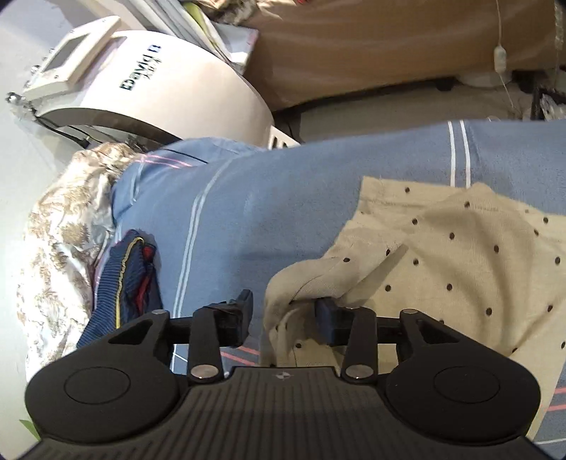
the surface at x=483, y=178 depth from viewpoint:
17 centimeters
depth to the surface at x=94, y=57:
46 centimeters
the surface at x=288, y=15 camera range:
60 centimeters
nearest to cam (the surface at x=339, y=126|the surface at x=387, y=264):
the surface at x=387, y=264
viewer distance to the surface at x=104, y=131:
56 centimeters
the surface at x=149, y=149 depth (from camera):
61 centimeters
